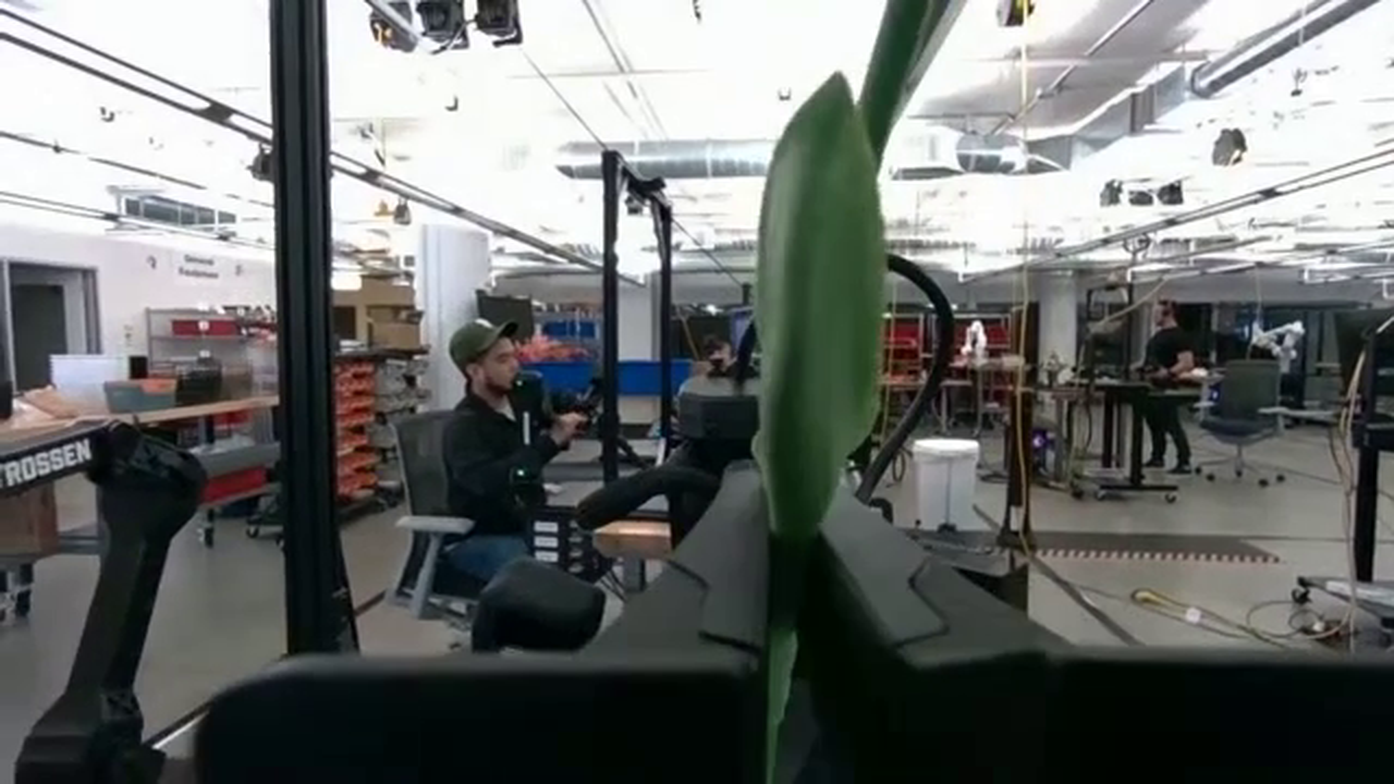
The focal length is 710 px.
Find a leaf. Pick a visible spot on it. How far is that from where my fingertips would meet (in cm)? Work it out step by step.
Where the fingertips would meet: at (762, 507), depth ≈ 10.9 cm
Leaf: at (820, 268), depth ≈ 7.6 cm
Ahead = object depth - fingertip depth = 7.6 - 10.9 = -3.3 cm
Right of the fingertips ≈ 0.3 cm
Down from the fingertips ≈ -3.1 cm
Straight-line distance = √(ahead² + right² + down²) = √((-3.3)² + 0.3² + (-3.1)²) = 4.5 cm
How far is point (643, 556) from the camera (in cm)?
191.4
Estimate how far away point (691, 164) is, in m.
4.873
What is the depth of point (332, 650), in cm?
60.0
